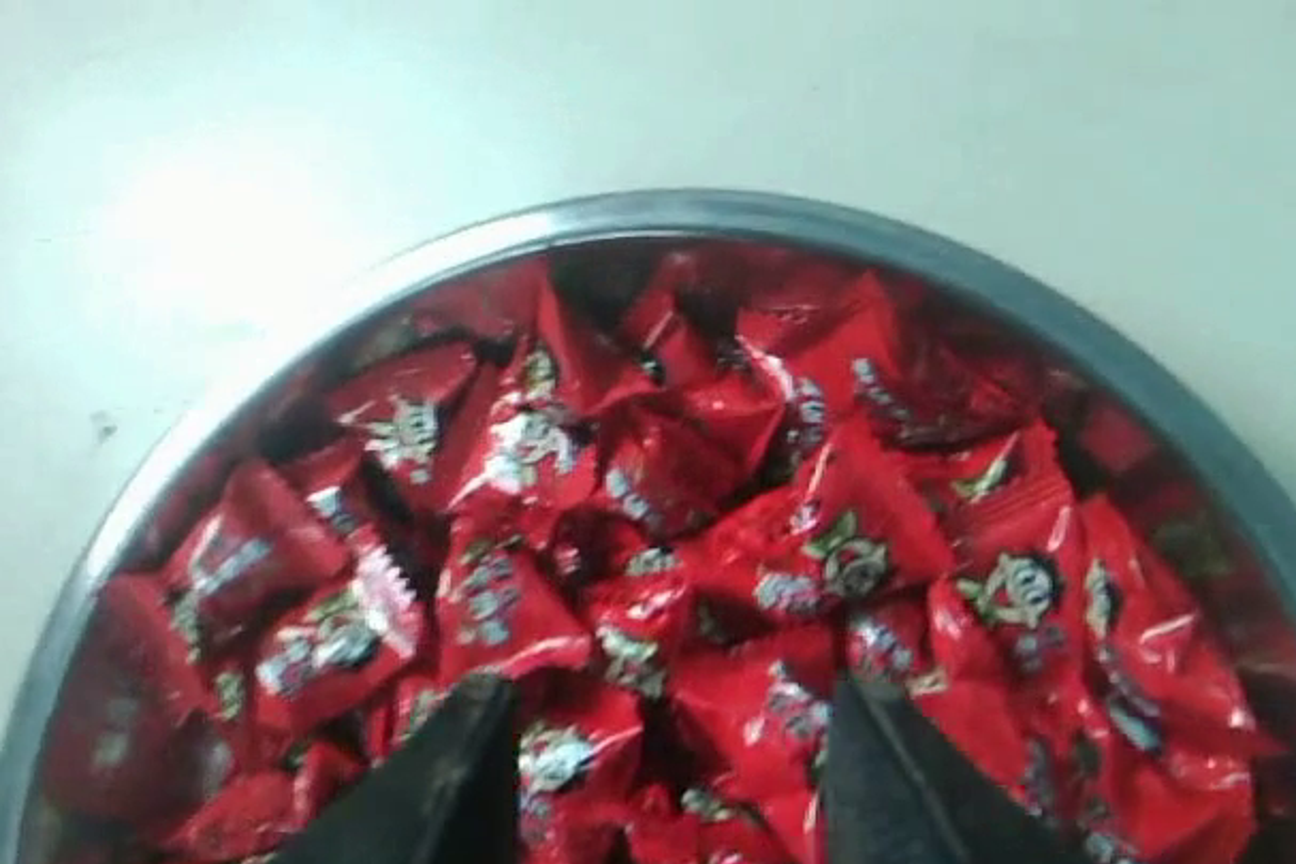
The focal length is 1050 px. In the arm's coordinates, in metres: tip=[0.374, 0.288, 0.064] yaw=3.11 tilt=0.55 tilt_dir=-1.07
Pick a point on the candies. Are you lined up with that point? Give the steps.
Candies: at (823, 547)
Spot straight below the gripper: (756, 707)
Offset right in the picture ≈ 0.009 m
Offset up in the picture ≈ 0.025 m
Picture right, in the arm's axes = (cos(yaw), sin(yaw)) = (cos(3.11), sin(3.11)) = (-1.000, 0.032)
Picture up, in the arm's axes = (-sin(yaw), cos(yaw)) = (-0.032, -1.000)
Move = offset right × picture right + offset up × picture up = 0.009 × (-1.000, 0.032) + 0.025 × (-0.032, -1.000) = (-0.010, -0.025) m
New position = tip + move = (0.374, 0.288) + (-0.010, -0.025) = (0.364, 0.263) m
Length of the move = √((-0.010)² + (-0.025)²) = 0.027 m
Lined up (within 0.02 m)? 0.027 ≥ 0.02, so no
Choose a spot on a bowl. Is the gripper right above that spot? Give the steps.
Bowl: at (705, 212)
Spot straight below the gripper: (756, 707)
Offset right in the picture ≈ -0.010 m
Offset up in the picture ≈ 0.081 m
Picture right, in the arm's axes = (cos(yaw), sin(yaw)) = (cos(3.11), sin(3.11)) = (-1.000, 0.032)
Picture up, in the arm's axes = (-sin(yaw), cos(yaw)) = (-0.032, -1.000)
Move = offset right × picture right + offset up × picture up = -0.010 × (-1.000, 0.032) + 0.081 × (-0.032, -1.000) = (0.007, -0.081) m
New position = tip + move = (0.374, 0.288) + (0.007, -0.081) = (0.381, 0.207) m
Length of the move = √(0.007² + (-0.081)²) = 0.081 m
Lined up (within 0.02 m)? 0.081 ≥ 0.02, so no
